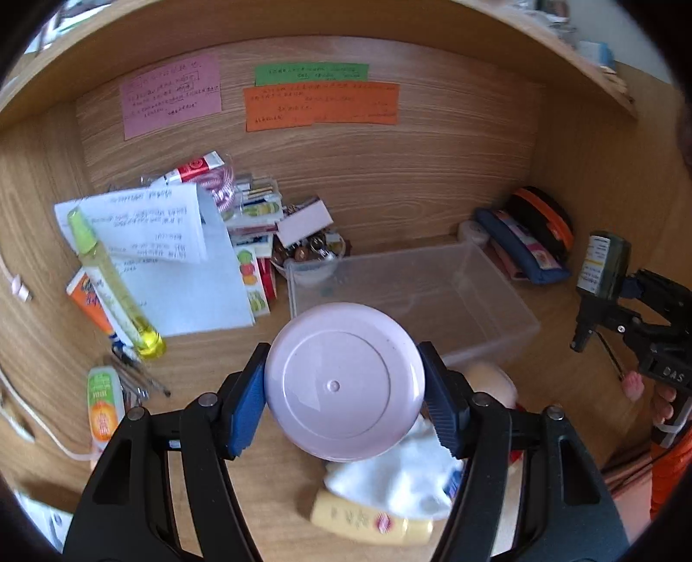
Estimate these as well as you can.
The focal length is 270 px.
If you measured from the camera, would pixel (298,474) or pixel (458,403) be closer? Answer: pixel (458,403)
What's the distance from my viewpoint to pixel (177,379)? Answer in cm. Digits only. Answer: 26.0
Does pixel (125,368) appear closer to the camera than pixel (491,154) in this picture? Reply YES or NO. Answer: YES
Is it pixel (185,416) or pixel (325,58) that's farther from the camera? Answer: pixel (325,58)
